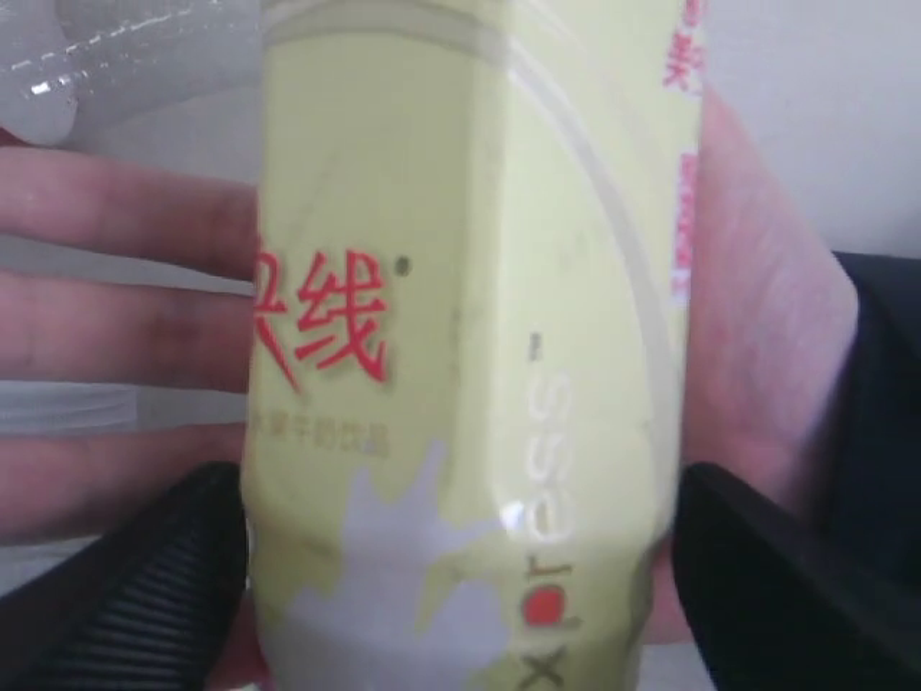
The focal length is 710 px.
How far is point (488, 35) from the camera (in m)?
0.076
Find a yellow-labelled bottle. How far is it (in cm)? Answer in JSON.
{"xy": [461, 288], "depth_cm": 7.7}
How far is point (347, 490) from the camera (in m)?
0.082
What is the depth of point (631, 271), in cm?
8.7
